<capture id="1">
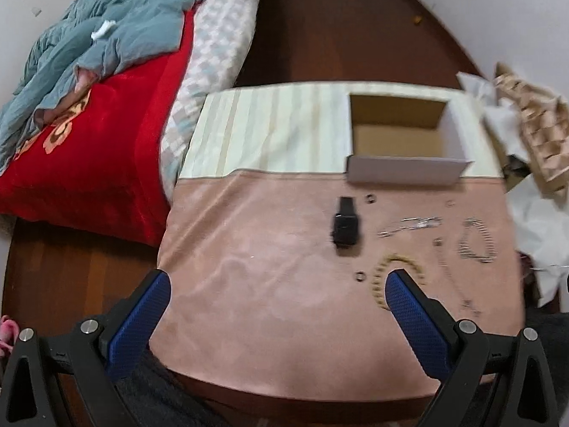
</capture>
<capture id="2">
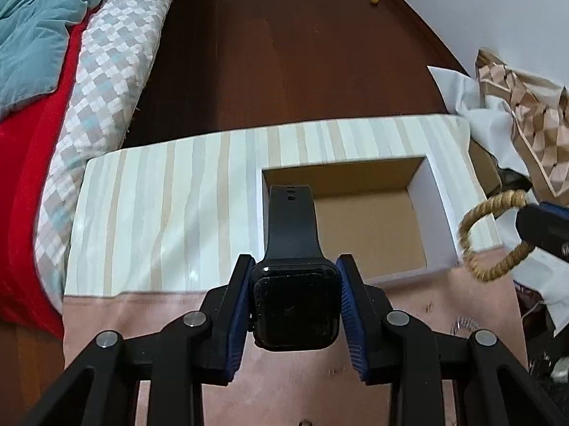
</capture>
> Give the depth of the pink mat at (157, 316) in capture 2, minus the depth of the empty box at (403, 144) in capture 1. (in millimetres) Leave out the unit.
-111
